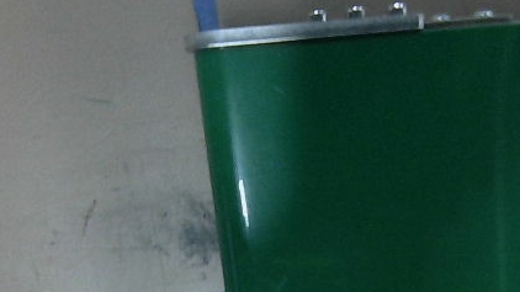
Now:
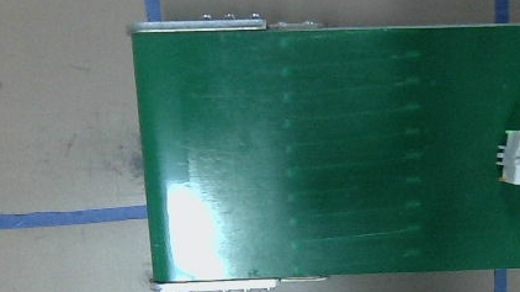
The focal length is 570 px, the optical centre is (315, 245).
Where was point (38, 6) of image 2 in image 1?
[25, 10]
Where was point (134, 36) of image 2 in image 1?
[200, 52]
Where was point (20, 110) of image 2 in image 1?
[8, 170]
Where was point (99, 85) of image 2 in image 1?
[126, 125]
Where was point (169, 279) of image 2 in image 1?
out of view
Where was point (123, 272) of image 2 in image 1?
out of view
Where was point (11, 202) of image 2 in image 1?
out of view
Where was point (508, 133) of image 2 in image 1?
out of view
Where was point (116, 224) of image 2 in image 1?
out of view
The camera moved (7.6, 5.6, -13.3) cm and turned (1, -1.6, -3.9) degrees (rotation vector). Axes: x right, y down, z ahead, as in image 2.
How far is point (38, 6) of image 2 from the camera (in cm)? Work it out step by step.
In image 1: (25, 10)
Lens distortion: small
With the camera's turn undone = (25, 10) rotated by (-1, 1.6, 3.9) degrees = (63, 6)
Parallax in x = 63 - 38 = 25 px
Pixels from centre = 63 - 315 = -252 px
Depth = (focal length * move right - pixels from centre * move ahead) / parallax = (570 * 7.6 - (-252) * (-13.3)) / 25 = (4332 - 3351.6) / 25 = 980.4 / 25 = 39.2 cm
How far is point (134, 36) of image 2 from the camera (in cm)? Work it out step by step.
In image 1: (200, 52)
Lens distortion: small
With the camera's turn undone = (200, 52) rotated by (-1, 1.6, 3.9) degrees = (230, 57)
Parallax in x = 230 - 134 = 96 px
Pixels from centre = 230 - 315 = -85 px
Depth = (focal length * move right - pixels from centre * move ahead) / parallax = (570 * 7.6 - (-85) * (-13.3)) / 96 = (4332 - 1130.5) / 96 = 3201.5 / 96 = 33.3 cm
